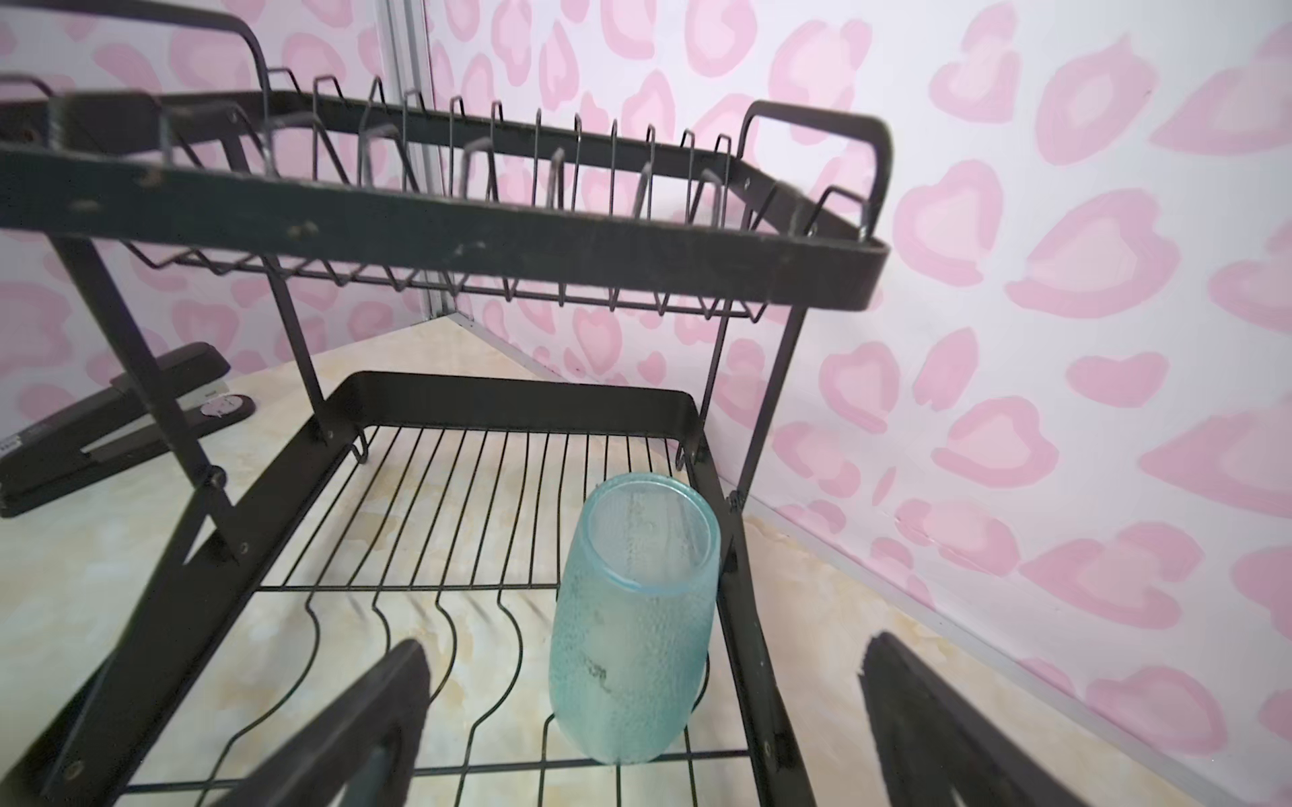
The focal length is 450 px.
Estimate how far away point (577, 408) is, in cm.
39.4
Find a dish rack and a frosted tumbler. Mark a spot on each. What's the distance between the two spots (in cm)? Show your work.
Dish rack: at (478, 438), depth ≈ 39.6 cm
Frosted tumbler: at (639, 584), depth ≈ 16.3 cm
Gap in the image plane ≈ 14.7 cm
Depth gap = 39.6 − 16.3 = 23.3 cm
Distance = √(gap in the image plane² + depth gap²) = √(14.7² + 23.3²) = 27.5 cm
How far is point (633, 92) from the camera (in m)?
0.370
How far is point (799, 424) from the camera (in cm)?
37.7
